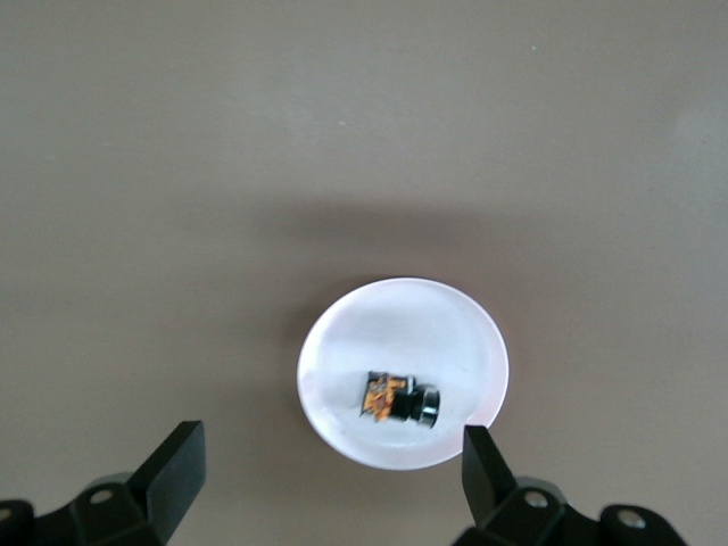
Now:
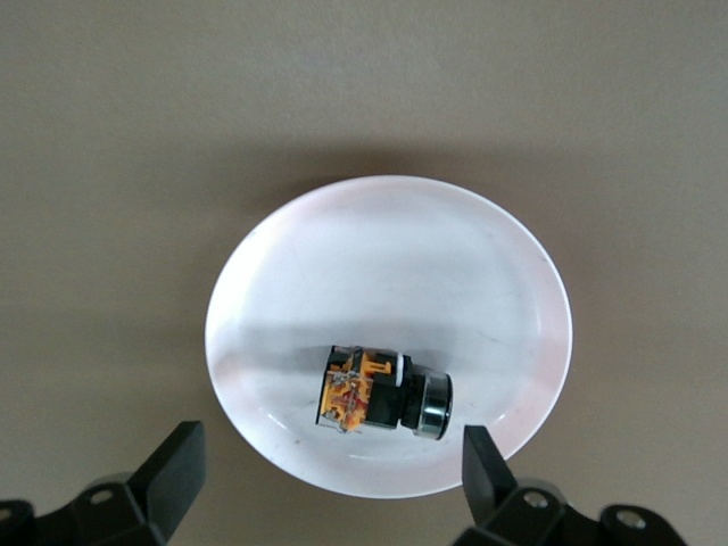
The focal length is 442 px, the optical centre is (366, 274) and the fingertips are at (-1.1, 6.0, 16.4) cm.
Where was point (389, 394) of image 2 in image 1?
[403, 399]
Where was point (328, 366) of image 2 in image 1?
[368, 382]
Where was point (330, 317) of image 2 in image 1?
[369, 353]
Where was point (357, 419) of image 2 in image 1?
[385, 413]
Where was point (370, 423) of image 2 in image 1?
[392, 416]
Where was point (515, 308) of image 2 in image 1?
[477, 353]
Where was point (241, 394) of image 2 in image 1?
[314, 399]
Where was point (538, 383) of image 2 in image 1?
[490, 397]
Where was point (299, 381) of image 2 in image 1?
[348, 392]
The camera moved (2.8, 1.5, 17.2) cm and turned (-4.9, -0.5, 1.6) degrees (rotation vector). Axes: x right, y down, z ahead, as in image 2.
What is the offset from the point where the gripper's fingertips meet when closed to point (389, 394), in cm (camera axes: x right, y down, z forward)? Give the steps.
In image 1: (403, 399)
Lens distortion: small
With the camera's turn undone = (403, 399) rotated by (4.9, 0.5, -1.6) degrees = (409, 358)
Disparity in y = 358 - 394 = -36 px
Pixels from centre = 358 - 274 = 84 px
Depth = (focal length * move down - pixels from centre * move ahead) / disparity = (442 * 1.5 - 84 * 17.2) / (-36) = (663 - 1444.8) / (-36) = -781.8 / (-36) = 21.7 cm
Right of the camera = (x - centre x) * depth / focal length = (389 - 366) * 21.7 / 442 = 1.1 cm
Down from the camera = (y - centre y) * depth / focal length = (394 - 274) * 21.7 / 442 = 5.9 cm
From the fingertips = (right, down, depth) - fingertips = (1.1, 5.9, 21.7) - (-1.1, 6.0, 16.4) = (2.2, -0.1, 5.3) cm
Is that point where the fingertips would close? no
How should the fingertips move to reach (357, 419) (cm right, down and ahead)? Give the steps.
In image 1: (385, 413)
Lens distortion: small
With the camera's turn undone = (385, 413) rotated by (4.9, 0.5, -1.6) degrees = (392, 372)
Disparity in y = 372 - 419 = -47 px
Pixels from centre = 372 - 274 = 98 px
Depth = (focal length * move down - pixels from centre * move ahead) / disparity = (442 * 1.5 - 98 * 17.2) / (-47) = (663 - 1685.6) / (-47) = -1022.6 / (-47) = 21.8 cm
Right of the camera = (x - centre x) * depth / focal length = (357 - 366) * 21.8 / 442 = -0.4 cm
Down from the camera = (y - centre y) * depth / focal length = (419 - 274) * 21.8 / 442 = 7.2 cm
From the fingertips = (right, down, depth) - fingertips = (-0.4, 7.2, 21.8) - (-1.1, 6.0, 16.4) = (0.7, 1.2, 5.4) cm
Is that point where the fingertips would close? no
